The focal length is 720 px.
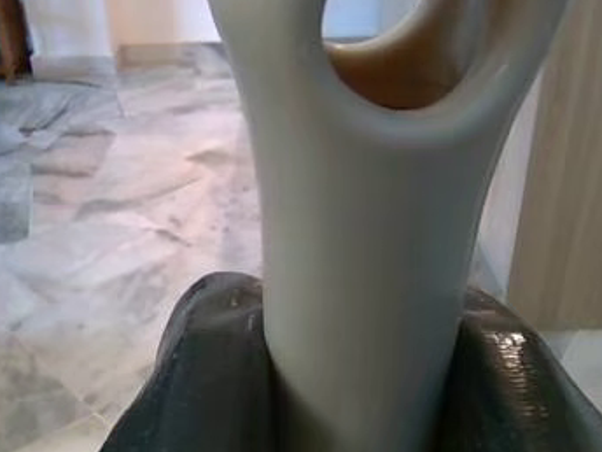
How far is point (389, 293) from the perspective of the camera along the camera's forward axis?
0.212 ft

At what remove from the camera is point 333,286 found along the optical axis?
65 millimetres

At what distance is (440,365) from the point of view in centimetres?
7.2

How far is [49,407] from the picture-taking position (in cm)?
116.6

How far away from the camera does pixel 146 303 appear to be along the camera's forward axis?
1.425 m

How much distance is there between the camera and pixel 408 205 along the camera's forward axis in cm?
6.2

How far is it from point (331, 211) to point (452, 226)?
12 millimetres

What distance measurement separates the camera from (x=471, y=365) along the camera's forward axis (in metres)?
0.075

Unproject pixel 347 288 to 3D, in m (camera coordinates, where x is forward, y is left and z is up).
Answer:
(0.065, -0.004, -0.006)

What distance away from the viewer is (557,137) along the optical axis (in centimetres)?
114.6

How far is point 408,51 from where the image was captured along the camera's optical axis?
0.215ft

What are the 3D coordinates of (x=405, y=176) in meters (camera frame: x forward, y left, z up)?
(0.060, -0.009, 0.004)

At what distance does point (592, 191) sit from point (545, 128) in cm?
14.8

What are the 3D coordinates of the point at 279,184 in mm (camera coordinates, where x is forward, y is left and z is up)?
(65, 2, 4)

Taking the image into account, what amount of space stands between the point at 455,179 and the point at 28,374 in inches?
51.49

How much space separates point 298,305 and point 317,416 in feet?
0.043
